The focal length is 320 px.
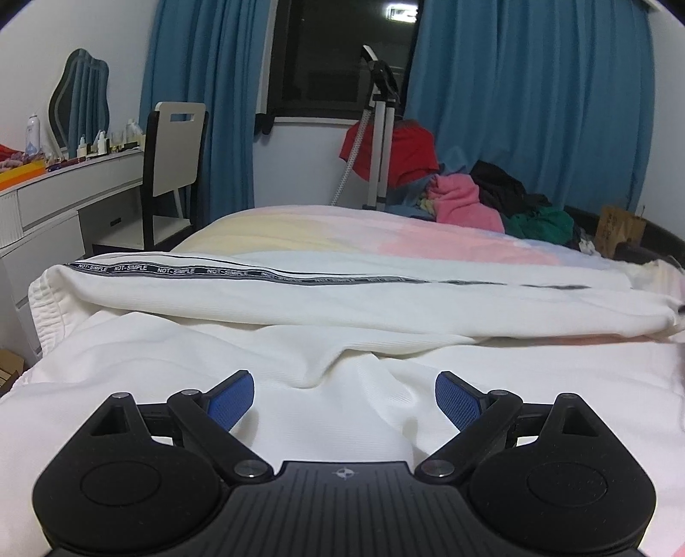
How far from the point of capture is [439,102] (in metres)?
1.394

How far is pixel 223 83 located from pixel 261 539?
199.6cm

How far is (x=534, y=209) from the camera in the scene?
121.3 centimetres

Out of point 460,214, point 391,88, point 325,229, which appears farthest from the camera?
point 460,214

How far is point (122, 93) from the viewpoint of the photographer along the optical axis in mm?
1301

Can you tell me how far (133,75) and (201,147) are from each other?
39.15 inches

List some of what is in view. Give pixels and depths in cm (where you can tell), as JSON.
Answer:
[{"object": "garment steamer stand", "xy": [381, 129], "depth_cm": 104.7}, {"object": "white dresser", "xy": [64, 202]}, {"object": "pastel bedsheet", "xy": [343, 232], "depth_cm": 52.1}]

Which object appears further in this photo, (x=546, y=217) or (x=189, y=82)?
(x=189, y=82)

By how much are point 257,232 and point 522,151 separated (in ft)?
5.364

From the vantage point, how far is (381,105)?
3.321 feet

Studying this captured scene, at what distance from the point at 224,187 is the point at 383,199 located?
3.159 feet

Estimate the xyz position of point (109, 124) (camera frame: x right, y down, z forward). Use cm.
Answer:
(-136.7, -102.4, 129.0)

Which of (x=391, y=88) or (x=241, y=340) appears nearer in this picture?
(x=241, y=340)

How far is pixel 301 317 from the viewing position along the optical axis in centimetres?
28.1

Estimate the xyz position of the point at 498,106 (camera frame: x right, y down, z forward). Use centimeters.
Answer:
(85.0, -103.9, 135.4)

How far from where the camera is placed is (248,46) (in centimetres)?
131.8

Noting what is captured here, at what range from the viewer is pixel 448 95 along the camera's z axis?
1334 mm

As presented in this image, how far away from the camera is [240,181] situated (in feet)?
5.584
